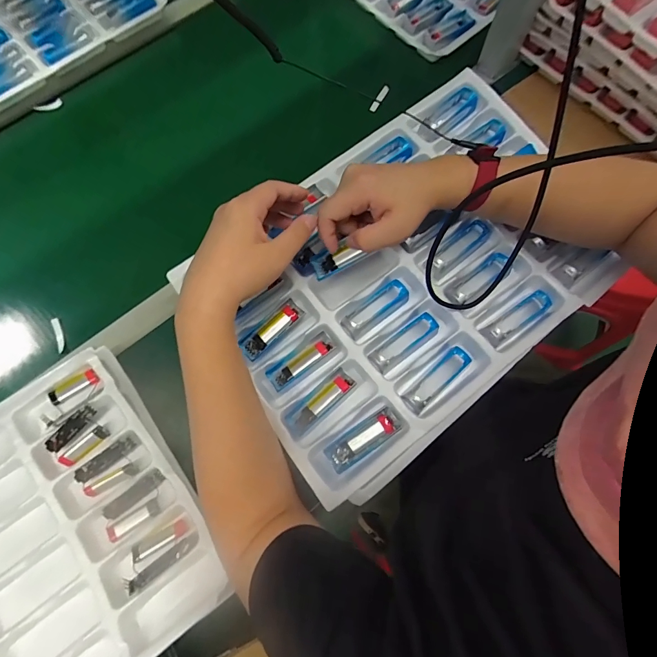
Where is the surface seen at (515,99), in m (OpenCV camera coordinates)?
(0.287, -0.351, 0.594)

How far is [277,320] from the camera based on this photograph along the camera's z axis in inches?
16.88

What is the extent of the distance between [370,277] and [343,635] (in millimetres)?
334

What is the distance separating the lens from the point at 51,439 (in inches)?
16.87

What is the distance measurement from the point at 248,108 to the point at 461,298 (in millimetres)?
604

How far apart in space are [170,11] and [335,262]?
61.7 cm

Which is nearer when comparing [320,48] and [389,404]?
[389,404]

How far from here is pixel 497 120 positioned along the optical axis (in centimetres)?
48.3

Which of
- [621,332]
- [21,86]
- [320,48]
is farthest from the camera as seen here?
[621,332]

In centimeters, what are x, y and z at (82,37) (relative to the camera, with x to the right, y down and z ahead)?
(-40.5, -48.0, 63.9)

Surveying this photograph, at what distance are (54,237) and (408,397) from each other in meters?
0.906

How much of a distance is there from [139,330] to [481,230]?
44.2 cm

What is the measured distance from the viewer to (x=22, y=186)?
2.610 feet

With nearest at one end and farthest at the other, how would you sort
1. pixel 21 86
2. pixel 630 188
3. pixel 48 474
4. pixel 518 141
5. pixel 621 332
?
pixel 630 188 → pixel 48 474 → pixel 518 141 → pixel 21 86 → pixel 621 332

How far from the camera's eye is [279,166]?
2.967 feet

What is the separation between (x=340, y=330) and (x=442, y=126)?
0.293 meters

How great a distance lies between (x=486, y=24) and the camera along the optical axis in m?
0.632

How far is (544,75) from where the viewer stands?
1.956 ft

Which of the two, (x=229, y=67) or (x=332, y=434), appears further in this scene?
(x=229, y=67)

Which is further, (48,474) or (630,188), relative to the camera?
(48,474)

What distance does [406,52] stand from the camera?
645 millimetres

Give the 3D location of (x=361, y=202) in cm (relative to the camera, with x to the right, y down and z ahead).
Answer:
(3.0, -11.7, 36.0)

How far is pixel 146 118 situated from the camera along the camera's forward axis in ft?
2.684
